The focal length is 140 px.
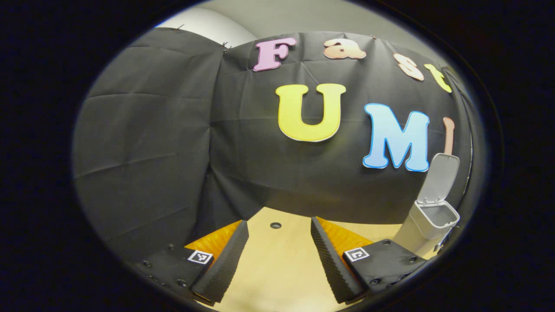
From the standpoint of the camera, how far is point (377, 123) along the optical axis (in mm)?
503

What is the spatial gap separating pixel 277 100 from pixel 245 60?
1.707ft

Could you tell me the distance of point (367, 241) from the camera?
7.6cm

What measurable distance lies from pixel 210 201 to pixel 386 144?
1161 millimetres

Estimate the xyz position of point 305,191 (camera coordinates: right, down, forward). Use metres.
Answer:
(0.138, 0.194, 0.689)

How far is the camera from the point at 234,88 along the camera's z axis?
807 millimetres

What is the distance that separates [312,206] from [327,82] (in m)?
0.747

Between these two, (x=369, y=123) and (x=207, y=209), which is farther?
(x=207, y=209)

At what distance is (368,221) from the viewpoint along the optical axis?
1.851 ft

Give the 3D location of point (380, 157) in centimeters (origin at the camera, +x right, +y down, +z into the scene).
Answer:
(46.7, -0.6, 51.4)

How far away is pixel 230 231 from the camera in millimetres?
113

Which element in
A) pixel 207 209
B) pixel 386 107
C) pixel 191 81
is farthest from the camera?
pixel 207 209

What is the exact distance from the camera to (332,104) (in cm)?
57.4

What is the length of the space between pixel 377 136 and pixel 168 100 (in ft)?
3.608

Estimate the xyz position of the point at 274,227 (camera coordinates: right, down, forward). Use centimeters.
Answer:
(-2.0, 41.5, 65.1)

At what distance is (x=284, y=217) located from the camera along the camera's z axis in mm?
747

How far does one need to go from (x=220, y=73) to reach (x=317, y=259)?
4.777ft

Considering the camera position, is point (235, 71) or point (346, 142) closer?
point (346, 142)

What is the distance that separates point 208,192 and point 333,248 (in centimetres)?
99.8

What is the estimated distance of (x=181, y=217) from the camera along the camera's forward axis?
0.646m

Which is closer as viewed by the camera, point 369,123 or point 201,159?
point 369,123

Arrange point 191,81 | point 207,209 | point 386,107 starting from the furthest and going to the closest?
point 207,209 > point 191,81 > point 386,107

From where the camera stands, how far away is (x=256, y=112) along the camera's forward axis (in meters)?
0.753
